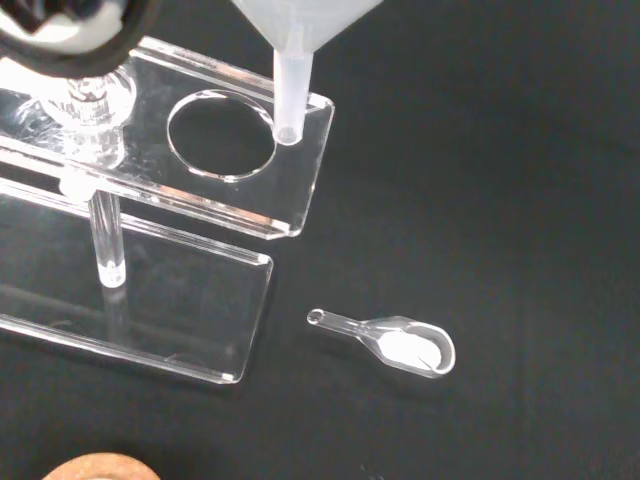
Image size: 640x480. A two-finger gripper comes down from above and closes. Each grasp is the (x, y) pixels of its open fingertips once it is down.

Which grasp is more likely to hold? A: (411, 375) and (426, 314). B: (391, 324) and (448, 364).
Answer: A

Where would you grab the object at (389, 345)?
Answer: [[404, 373], [412, 309]]

